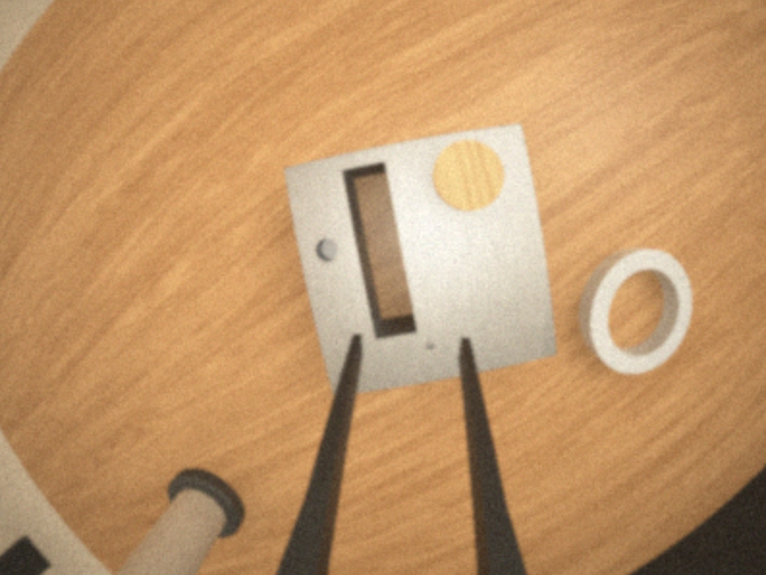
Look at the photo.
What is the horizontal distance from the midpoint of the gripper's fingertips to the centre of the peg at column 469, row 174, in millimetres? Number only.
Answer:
79
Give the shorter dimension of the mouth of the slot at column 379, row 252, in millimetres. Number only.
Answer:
28
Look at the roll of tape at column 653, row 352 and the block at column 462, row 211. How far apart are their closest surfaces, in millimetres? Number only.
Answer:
42
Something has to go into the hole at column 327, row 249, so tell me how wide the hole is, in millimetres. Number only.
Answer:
15
